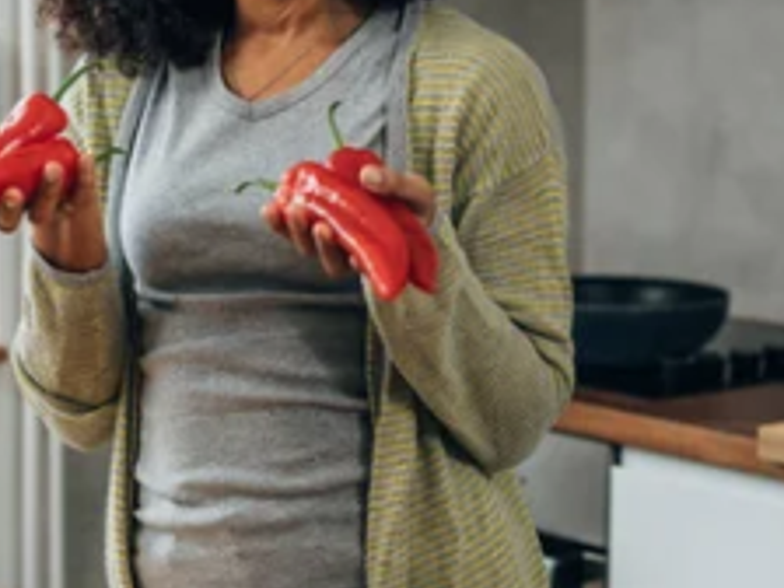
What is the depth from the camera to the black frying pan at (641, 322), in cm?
282.6
